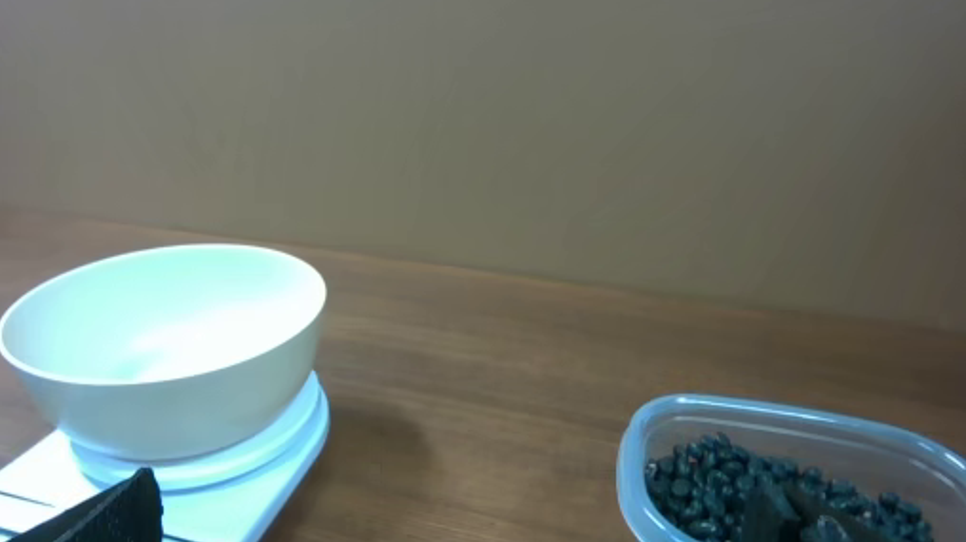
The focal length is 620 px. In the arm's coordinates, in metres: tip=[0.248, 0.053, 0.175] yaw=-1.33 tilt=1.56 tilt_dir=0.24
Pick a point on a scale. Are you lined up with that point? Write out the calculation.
Scale: pixel (225, 487)
Spot straight below the gripper: below the image
Offset right in the image ≈ -0.120 m
Offset up in the image ≈ 0.176 m
Image right, in the arm's axes = (cos(yaw), sin(yaw)) = (cos(-1.33), sin(-1.33)) = (0.238, -0.971)
Image up, in the arm's axes = (-sin(yaw), cos(yaw)) = (0.971, 0.238)
Move = offset right × image right + offset up × image up = -0.120 × (0.238, -0.971) + 0.176 × (0.971, 0.238) = (0.142, 0.158) m
Goal = tip + move = (0.248, 0.053) + (0.142, 0.158) = (0.390, 0.211) m
Distance to move = √(0.142² + 0.158²) = 0.212 m
Lined up (within 0.02 m)? 0.212 ≥ 0.02, so no
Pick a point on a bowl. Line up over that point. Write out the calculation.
Bowl: pixel (156, 345)
Spot straight below the gripper: below the image
Offset right in the image ≈ -0.198 m
Offset up in the image ≈ 0.277 m
Image right, in the arm's axes = (cos(yaw), sin(yaw)) = (cos(-1.33), sin(-1.33)) = (0.238, -0.971)
Image up, in the arm's axes = (-sin(yaw), cos(yaw)) = (0.971, 0.238)
Move = offset right × image right + offset up × image up = -0.198 × (0.238, -0.971) + 0.277 × (0.971, 0.238) = (0.222, 0.258) m
Goal = tip + move = (0.248, 0.053) + (0.222, 0.258) = (0.470, 0.311) m
Distance to move = √(0.222² + 0.258²) = 0.340 m
Lined up before moving (within 0.02 m)? 0.340 ≥ 0.02, so no
